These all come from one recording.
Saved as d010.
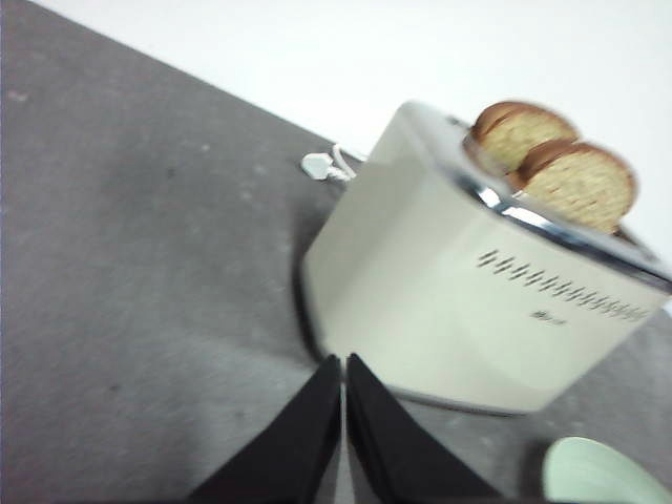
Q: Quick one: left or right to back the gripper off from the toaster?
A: Left
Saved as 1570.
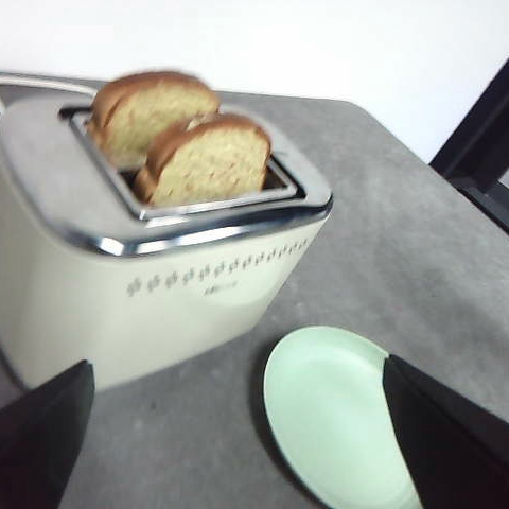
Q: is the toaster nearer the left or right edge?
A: Left
